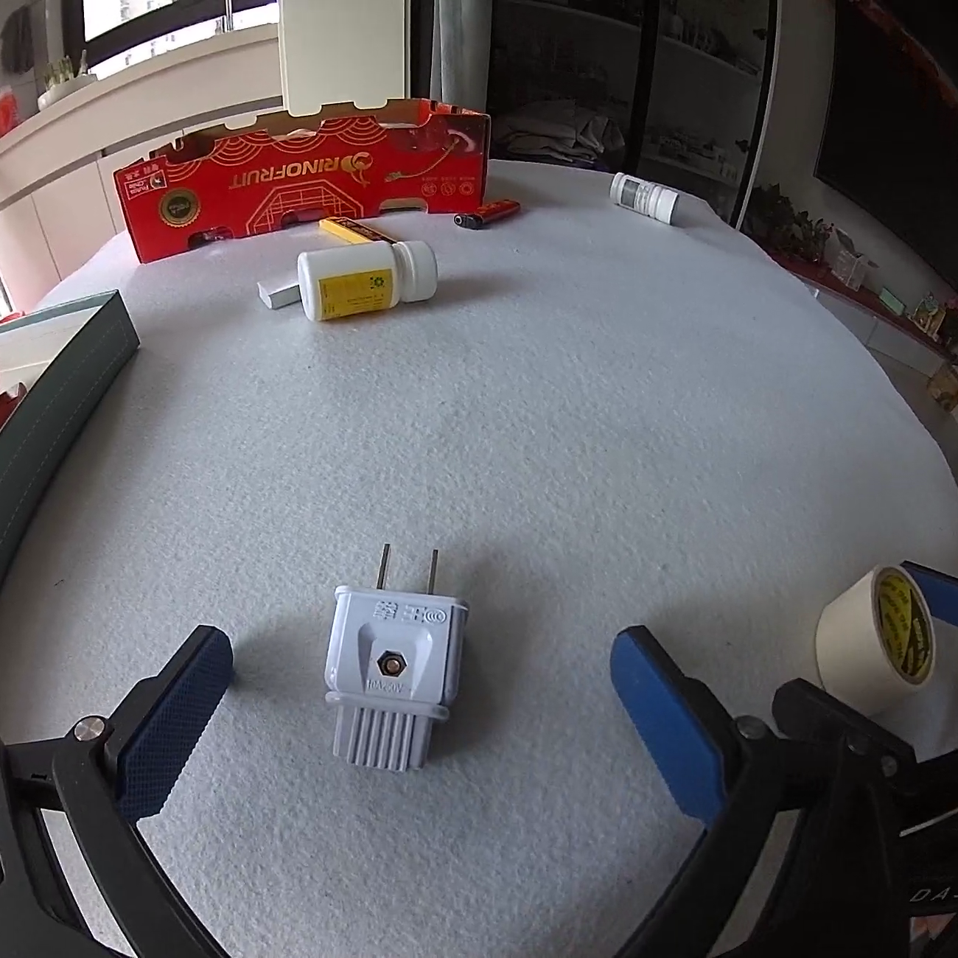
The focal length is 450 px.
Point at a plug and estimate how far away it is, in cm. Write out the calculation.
Location: (393, 660)
Edge pixels: (328, 649), (459, 666)
Span in pixels = √((459 − 328)² + (666 − 649)²) = 132 px
Actual span ≈ 3.0 cm
Distance = focal length × actual span / span in pixels = 450 × 3.0 / 132 = 10.2 cm
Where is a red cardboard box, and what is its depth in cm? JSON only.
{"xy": [343, 161], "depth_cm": 26.1}
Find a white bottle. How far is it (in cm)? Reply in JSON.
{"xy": [364, 277], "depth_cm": 18.4}
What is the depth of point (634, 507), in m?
0.141
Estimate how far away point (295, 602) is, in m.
0.121
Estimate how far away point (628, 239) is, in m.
0.302
